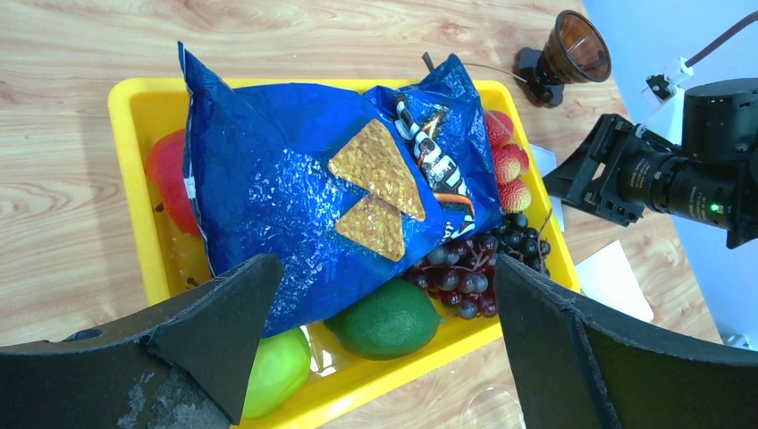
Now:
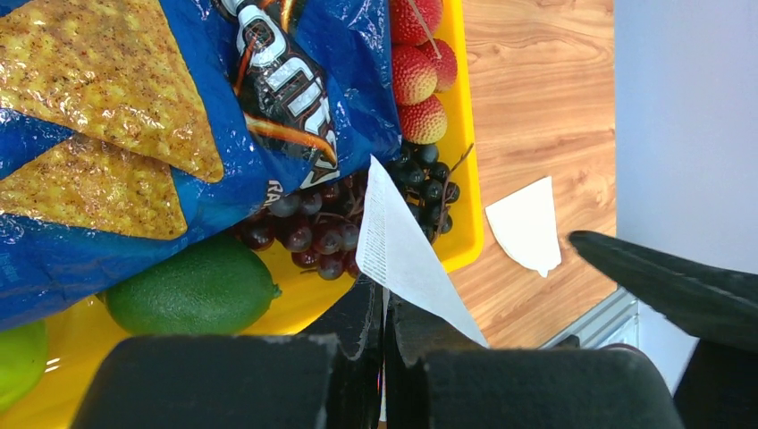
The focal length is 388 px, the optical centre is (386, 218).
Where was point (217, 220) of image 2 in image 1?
[414, 253]
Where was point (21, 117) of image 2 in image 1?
[352, 185]
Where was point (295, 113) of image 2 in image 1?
[451, 184]
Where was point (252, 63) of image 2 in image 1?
[424, 160]
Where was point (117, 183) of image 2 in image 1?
[380, 221]
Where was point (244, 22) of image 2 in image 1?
[419, 141]
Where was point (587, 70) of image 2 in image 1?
hidden
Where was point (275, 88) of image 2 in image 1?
[438, 173]
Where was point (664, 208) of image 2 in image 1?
[741, 261]
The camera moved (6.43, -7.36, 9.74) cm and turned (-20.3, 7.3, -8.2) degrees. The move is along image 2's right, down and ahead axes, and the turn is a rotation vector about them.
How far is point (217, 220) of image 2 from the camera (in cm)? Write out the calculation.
In image 1: (414, 253)
Lens distortion: small
Without the rotation = (414, 253) rotated by (20.3, -7.3, 8.2) degrees = (369, 113)
Disparity in x = 369 − 217 = 152 px
Pixels from centre = 369 − 386 = -17 px
Depth = (focal length × move right − pixels from centre × move ahead) ÷ disparity = (388 × 6.43 − (-17) × 9.74) ÷ 152 = (2494.84 − (-165.58)) ÷ 152 = 2660.42 ÷ 152 = 17.5 cm
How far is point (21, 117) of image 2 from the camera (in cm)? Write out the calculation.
In image 1: (352, 185)
Lens distortion: small
Without the rotation = (352, 185) rotated by (20.3, -7.3, 8.2) degrees = (311, 25)
Disparity in x = 311 − 21 = 290 px
Pixels from centre = 311 − 386 = -75 px
Depth = (focal length × move right − pixels from centre × move ahead) ÷ disparity = (388 × 6.43 − (-75) × 9.74) ÷ 290 = (2494.84 − (-730.5)) ÷ 290 = 3225.34 ÷ 290 = 11.1 cm
